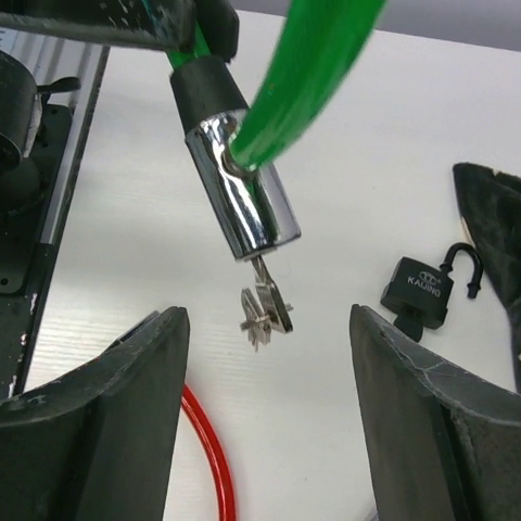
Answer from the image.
(1) Is the gap between the fingertips and the black padlock at (416, 295) smaller than 0.61 m? Yes or no?
Solution: yes
